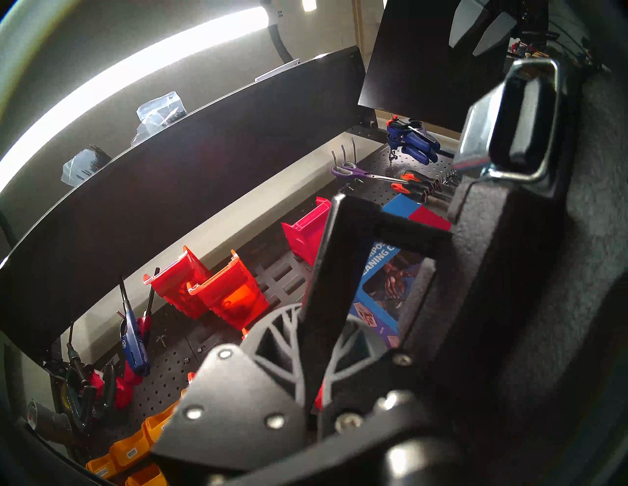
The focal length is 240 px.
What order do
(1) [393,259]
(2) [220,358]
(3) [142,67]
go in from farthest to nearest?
(3) [142,67]
(1) [393,259]
(2) [220,358]

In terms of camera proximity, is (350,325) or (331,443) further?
(350,325)

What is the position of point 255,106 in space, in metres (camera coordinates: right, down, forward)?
(-0.167, -0.399, 0.659)

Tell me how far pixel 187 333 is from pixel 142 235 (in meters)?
0.318

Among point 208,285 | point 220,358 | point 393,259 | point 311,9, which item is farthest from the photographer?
point 311,9

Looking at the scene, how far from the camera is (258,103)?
657 mm

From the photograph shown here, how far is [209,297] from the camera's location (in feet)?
1.294

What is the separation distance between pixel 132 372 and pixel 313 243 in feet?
1.383

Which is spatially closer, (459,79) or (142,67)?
(459,79)

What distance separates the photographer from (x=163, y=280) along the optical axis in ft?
1.416

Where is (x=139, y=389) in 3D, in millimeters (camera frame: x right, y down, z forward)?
(-386, 323, 450)

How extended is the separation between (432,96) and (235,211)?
78.1cm

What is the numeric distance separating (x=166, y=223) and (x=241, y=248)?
238 mm

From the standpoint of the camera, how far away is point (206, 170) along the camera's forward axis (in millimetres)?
662

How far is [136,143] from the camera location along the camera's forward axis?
53.2cm

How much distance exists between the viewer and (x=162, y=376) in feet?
1.521

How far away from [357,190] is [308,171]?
1.293 feet

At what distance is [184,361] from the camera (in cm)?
47.7

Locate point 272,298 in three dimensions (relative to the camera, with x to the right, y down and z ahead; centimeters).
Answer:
(-9.3, 12.5, 53.4)

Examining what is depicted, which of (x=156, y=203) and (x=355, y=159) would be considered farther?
(x=355, y=159)

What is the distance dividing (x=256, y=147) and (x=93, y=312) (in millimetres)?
872

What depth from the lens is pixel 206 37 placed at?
1.965ft

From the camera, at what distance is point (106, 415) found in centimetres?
30.6
